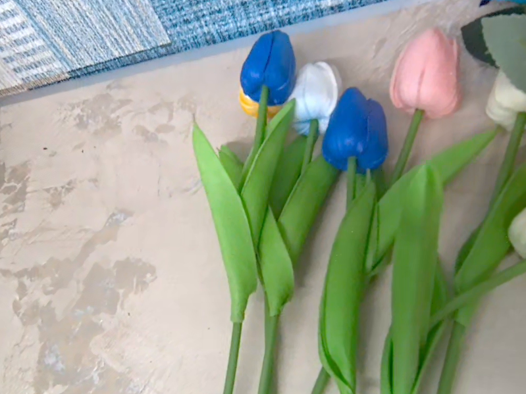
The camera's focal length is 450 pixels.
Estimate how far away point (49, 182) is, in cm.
39.4
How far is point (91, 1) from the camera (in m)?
0.406
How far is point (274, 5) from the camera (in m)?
0.374
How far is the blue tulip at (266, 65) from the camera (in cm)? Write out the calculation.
Real span ≈ 3.0 cm
Edge pixels: (245, 60), (295, 73)
Apparent span = √((295 − 245)² + (73 − 60)²) = 52 px
Depth = focal length × real span ÷ apparent span = 450 × 3.0 ÷ 52 = 26.0 cm
